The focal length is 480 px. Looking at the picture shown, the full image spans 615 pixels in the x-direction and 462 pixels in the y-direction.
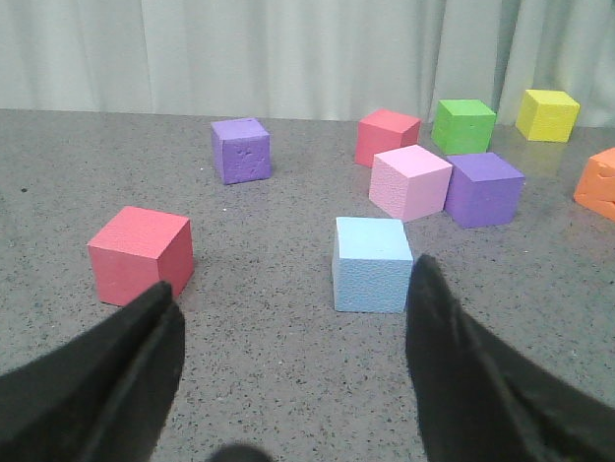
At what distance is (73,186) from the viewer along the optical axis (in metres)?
0.573

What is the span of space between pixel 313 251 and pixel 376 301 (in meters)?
0.100

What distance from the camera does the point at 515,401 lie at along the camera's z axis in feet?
0.243

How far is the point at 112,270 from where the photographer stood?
1.282 ft

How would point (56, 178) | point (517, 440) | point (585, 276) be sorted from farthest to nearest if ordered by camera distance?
point (56, 178) → point (585, 276) → point (517, 440)

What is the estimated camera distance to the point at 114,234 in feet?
1.290

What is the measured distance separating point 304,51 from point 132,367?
0.698 meters

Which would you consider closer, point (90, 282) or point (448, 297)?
point (448, 297)

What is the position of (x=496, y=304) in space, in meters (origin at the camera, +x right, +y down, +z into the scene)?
(0.168, 0.065, 0.434)

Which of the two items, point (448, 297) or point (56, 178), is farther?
point (56, 178)

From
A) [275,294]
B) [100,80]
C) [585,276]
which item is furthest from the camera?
[100,80]

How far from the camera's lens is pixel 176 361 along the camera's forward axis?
0.103 meters

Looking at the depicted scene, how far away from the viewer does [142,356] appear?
0.289 feet

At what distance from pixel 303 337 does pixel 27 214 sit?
13.40 inches

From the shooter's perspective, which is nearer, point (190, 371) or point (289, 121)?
point (190, 371)

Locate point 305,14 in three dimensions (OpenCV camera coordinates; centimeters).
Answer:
(-0.3, -31.2, 68.7)

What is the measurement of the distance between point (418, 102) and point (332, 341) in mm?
498

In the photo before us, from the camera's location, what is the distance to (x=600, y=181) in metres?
0.554

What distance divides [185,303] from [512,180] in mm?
351

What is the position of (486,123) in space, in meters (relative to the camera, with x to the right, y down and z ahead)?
(0.245, -0.147, 0.660)

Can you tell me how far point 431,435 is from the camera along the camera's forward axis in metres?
0.098

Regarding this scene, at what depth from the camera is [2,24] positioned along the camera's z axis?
2.273 feet

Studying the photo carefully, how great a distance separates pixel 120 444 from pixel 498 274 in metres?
0.443
